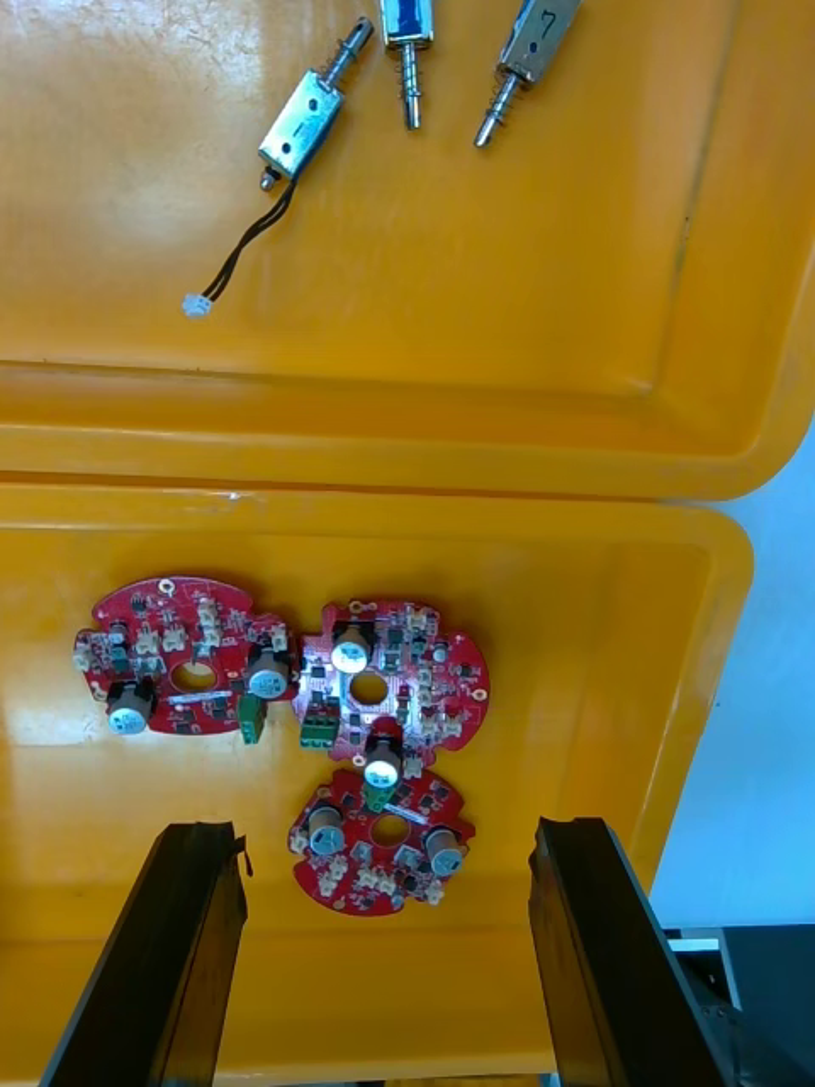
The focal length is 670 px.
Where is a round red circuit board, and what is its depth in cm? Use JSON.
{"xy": [432, 688], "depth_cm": 29.5}
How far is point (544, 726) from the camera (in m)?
0.33
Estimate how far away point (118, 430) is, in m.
0.19
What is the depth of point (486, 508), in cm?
21.0
